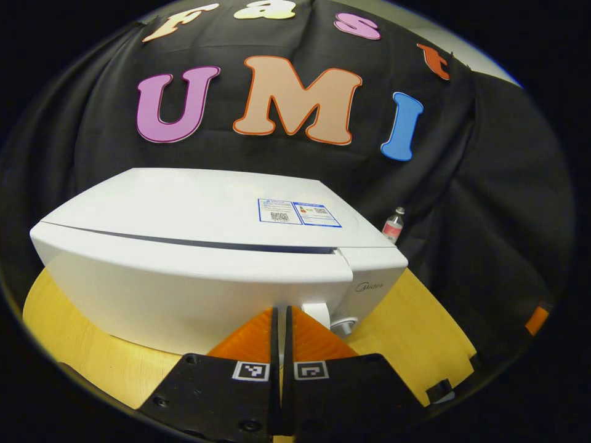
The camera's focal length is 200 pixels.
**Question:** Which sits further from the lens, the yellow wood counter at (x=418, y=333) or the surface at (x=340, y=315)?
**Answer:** The yellow wood counter at (x=418, y=333)

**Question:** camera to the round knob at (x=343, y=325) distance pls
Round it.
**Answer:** 0.18 meters

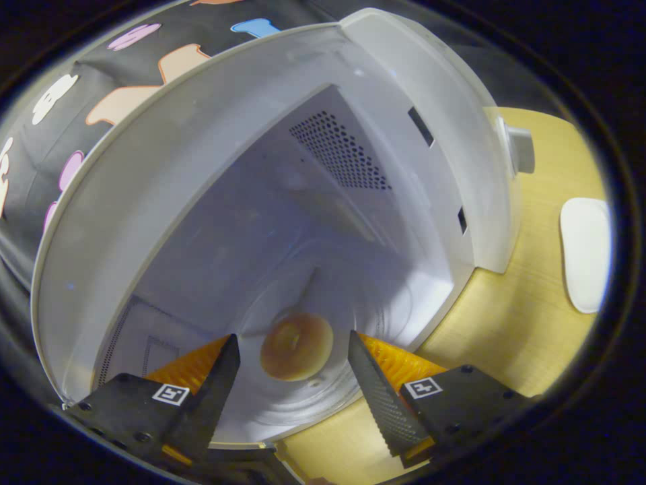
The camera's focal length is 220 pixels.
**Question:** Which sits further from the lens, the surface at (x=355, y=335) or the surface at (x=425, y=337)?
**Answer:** The surface at (x=425, y=337)

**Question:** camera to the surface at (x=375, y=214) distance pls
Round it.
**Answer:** 0.15 meters

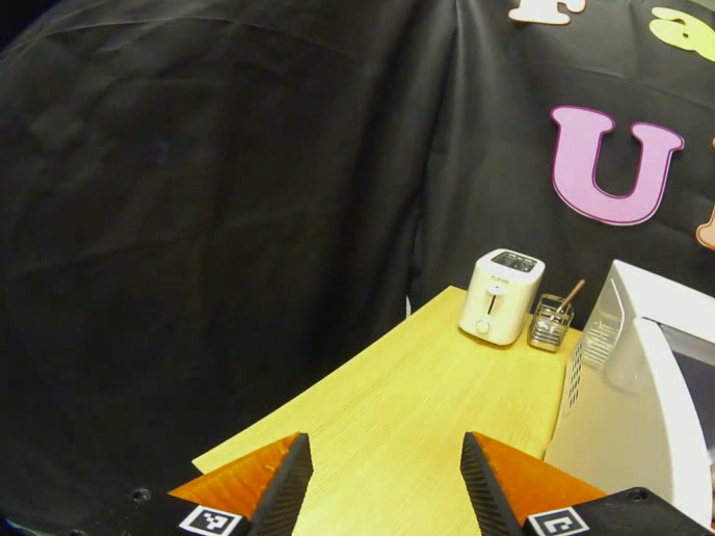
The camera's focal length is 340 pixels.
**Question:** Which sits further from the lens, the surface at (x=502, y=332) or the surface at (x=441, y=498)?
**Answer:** The surface at (x=502, y=332)

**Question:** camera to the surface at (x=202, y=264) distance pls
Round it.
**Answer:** 0.44 meters

